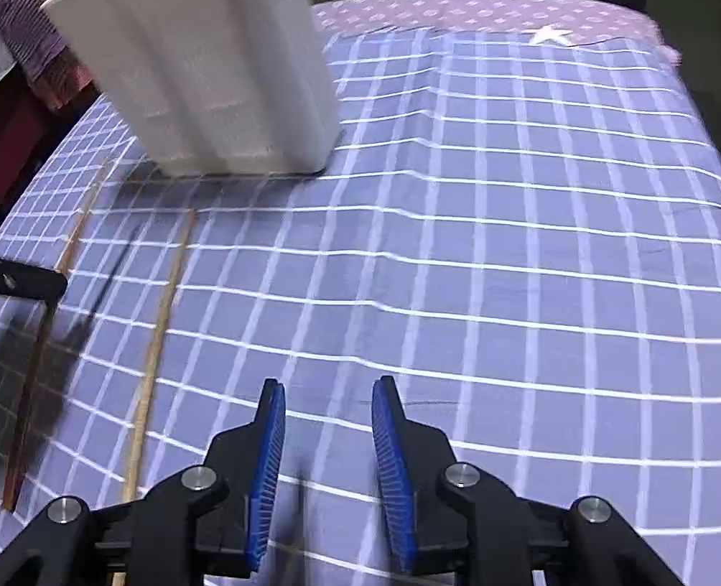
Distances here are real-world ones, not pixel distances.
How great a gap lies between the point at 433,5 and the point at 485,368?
0.358 metres

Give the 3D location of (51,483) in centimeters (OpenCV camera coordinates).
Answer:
(-16.5, 10.5, 18.0)

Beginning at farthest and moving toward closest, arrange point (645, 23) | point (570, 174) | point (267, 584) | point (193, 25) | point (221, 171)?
point (645, 23) → point (221, 171) → point (570, 174) → point (193, 25) → point (267, 584)

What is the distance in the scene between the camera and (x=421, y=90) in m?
0.280

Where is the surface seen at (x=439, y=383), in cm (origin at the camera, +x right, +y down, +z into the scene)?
(3.3, 3.7, 17.6)

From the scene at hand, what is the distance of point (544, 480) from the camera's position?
0.146m

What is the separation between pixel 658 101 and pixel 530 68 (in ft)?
0.325

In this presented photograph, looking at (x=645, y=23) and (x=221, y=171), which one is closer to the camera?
(x=221, y=171)

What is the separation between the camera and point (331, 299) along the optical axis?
20.8 centimetres

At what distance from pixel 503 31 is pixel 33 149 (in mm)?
1468

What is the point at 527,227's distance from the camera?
0.207m

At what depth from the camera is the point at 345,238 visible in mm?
225

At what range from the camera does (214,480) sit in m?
0.074

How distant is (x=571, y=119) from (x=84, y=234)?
1.147 ft

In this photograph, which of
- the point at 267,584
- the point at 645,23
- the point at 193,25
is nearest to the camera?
the point at 267,584

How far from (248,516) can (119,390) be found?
0.564 feet

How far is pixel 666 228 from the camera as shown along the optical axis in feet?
0.616

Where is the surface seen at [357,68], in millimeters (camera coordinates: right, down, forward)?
(0, -174, 313)

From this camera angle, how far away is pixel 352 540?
14.9cm

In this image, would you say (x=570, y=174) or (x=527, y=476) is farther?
(x=570, y=174)

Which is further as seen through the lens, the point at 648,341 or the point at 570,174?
the point at 570,174

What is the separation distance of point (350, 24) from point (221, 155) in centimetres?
21.5

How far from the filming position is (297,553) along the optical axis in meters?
0.149
